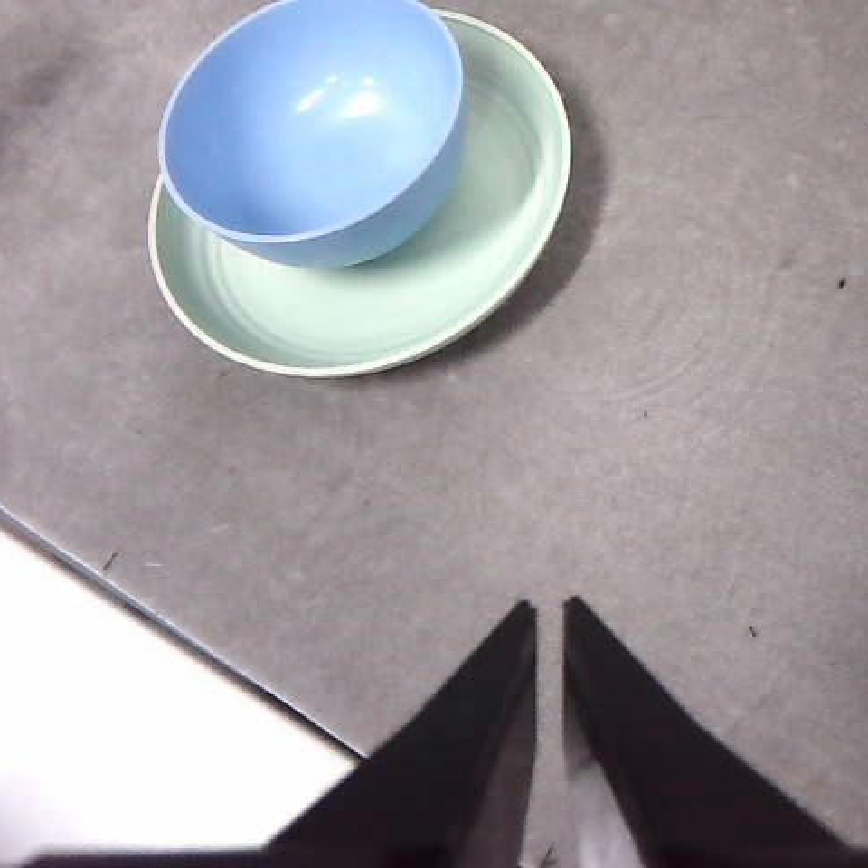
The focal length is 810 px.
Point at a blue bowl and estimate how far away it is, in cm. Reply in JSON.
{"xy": [311, 134], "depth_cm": 40.4}
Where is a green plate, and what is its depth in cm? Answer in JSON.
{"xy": [377, 315], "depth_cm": 36.9}
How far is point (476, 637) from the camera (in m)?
0.31
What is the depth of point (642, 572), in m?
0.31
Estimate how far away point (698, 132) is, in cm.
37.9
